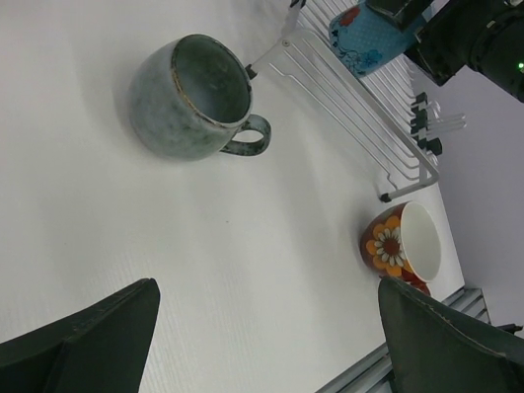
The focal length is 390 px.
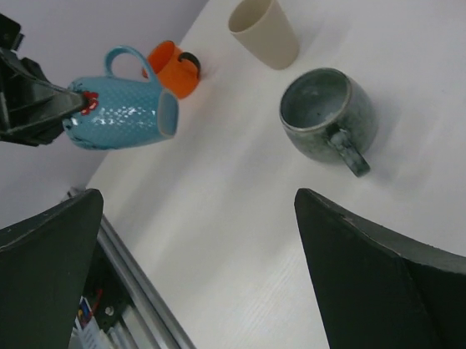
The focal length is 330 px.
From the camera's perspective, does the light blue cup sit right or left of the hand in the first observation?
right
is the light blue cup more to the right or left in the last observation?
left
